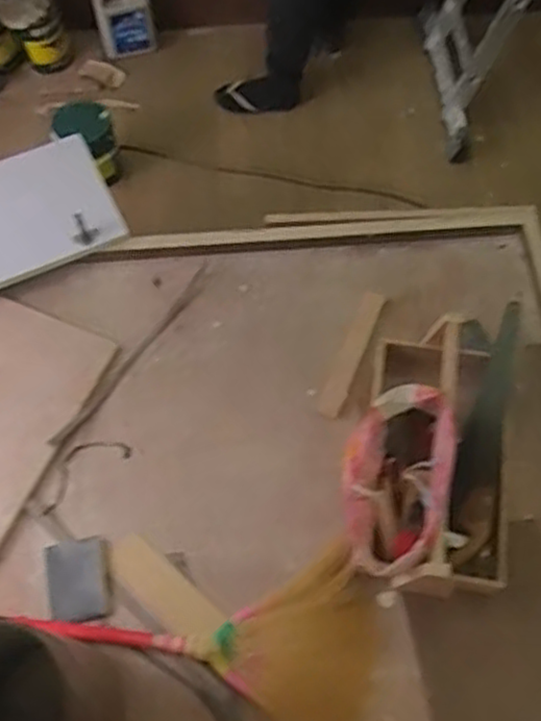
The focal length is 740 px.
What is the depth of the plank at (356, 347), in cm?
164.1
